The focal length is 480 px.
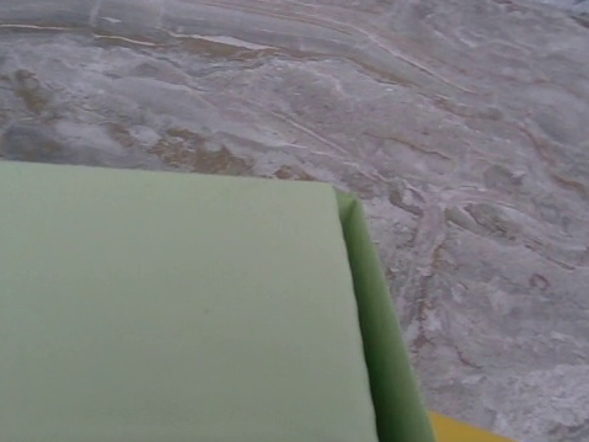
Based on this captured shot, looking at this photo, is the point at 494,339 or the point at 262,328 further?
the point at 494,339

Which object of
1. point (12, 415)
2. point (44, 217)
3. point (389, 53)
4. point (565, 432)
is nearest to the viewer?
point (12, 415)

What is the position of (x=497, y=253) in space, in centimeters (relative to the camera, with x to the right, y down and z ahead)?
(13.5, 2.1, 31.1)

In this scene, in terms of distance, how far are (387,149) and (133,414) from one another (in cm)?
28.3

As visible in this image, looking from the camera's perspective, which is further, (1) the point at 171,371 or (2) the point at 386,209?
(2) the point at 386,209

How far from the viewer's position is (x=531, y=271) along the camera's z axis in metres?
0.311

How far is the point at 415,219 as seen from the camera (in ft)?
1.009

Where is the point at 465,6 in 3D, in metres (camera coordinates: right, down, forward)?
(0.146, -0.182, 0.406)

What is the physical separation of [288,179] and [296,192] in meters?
0.205

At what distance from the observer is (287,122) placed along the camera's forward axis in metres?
0.317

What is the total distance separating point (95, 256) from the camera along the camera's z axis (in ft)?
0.271

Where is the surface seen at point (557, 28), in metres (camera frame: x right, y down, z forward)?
(0.237, -0.173, 0.423)

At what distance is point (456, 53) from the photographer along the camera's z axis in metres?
0.380

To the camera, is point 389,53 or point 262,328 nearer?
point 262,328

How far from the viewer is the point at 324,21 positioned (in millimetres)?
362

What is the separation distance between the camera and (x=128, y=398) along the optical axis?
68 mm

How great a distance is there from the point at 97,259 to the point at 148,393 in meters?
0.026

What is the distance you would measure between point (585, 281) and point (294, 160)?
21.6 centimetres

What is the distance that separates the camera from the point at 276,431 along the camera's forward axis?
67 millimetres

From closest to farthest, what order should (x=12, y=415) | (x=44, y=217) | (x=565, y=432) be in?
(x=12, y=415) < (x=44, y=217) < (x=565, y=432)

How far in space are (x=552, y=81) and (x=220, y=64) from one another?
0.899 ft

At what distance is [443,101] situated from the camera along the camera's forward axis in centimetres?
35.5
